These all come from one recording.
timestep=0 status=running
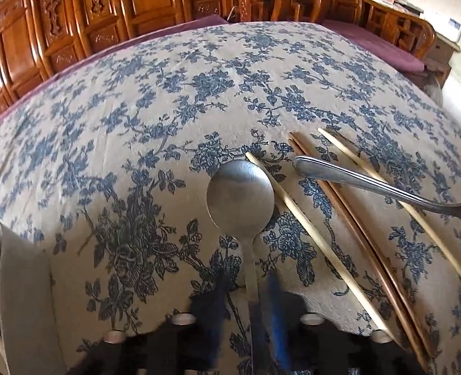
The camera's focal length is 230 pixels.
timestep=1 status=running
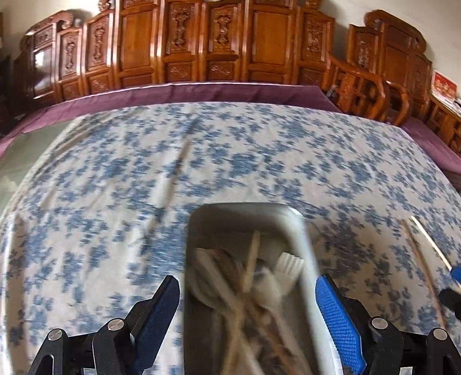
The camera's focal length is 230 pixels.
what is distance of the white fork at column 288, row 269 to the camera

22.6 cm

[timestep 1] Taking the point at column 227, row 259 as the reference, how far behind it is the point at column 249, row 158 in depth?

17.6 cm

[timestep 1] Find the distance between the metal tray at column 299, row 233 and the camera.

23.2 cm

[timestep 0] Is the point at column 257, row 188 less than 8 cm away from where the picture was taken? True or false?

false

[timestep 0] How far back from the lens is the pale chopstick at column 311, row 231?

13.6 cm

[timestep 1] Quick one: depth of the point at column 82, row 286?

21.4 cm

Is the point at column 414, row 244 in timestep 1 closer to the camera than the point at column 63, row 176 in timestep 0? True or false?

false

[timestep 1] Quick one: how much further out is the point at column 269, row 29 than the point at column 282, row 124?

47.5 cm

